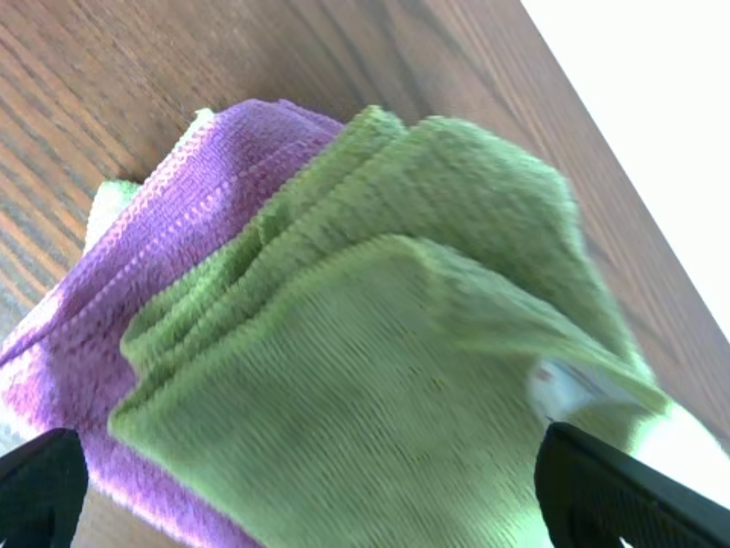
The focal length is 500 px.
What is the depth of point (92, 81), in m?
0.21
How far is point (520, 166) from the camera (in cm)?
11.0
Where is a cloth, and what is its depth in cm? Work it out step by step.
Pixel: (326, 405)
Opposite edges: (234, 519), (577, 222)
Size in pixels = sqrt((577 - 234)**2 + (519 - 222)**2) = 454 px
Real size ~ 11.1 cm
Distance from the camera = focal length * real size / size in pixels = 500 * 11.1 / 454 = 12.2 cm
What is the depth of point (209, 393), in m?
0.12
